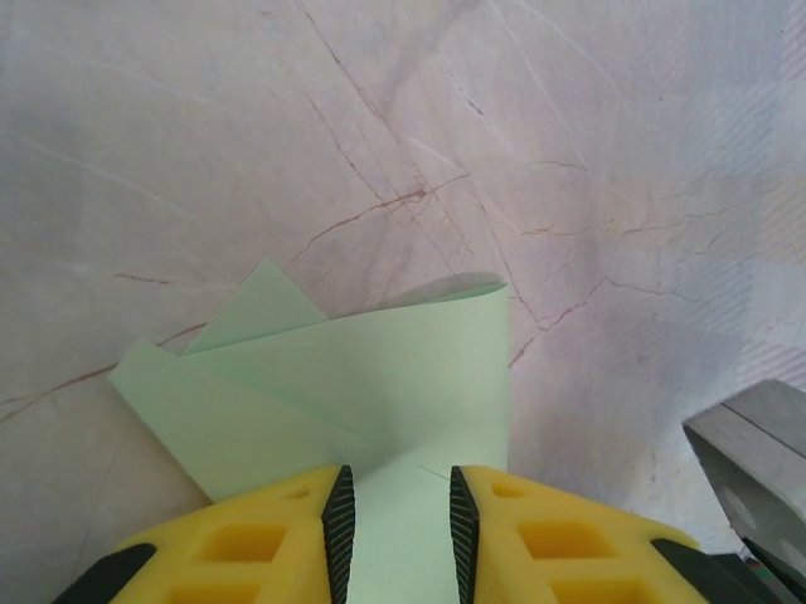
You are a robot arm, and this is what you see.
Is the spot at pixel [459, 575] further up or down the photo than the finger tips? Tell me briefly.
The spot at pixel [459, 575] is further down in the photo.

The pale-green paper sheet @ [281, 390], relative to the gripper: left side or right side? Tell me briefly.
Going by the photo, left.

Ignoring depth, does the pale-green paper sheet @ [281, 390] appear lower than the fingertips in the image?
No.

